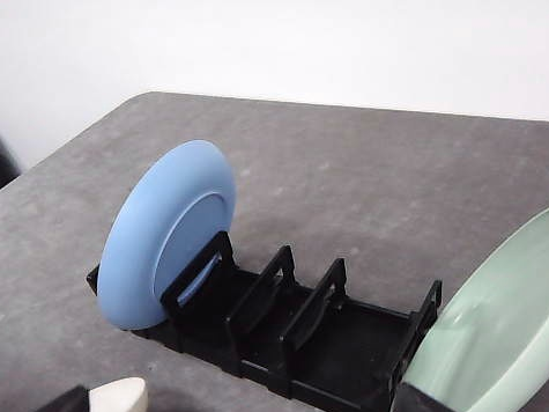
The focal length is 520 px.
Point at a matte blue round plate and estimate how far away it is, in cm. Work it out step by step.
Location: (180, 203)
Endpoints: (104, 316), (220, 153)
Size in the image = sqrt((220 - 104)**2 + (316 - 153)**2) = 200 px
Real size ~ 18.2 cm
Distance = focal length * real size / size in the image = 520 * 18.2 / 200 = 47.3 cm
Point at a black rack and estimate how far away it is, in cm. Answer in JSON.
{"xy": [327, 350], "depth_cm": 48.0}
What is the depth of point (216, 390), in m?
0.489
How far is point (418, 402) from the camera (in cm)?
11.2
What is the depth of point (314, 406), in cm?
44.9
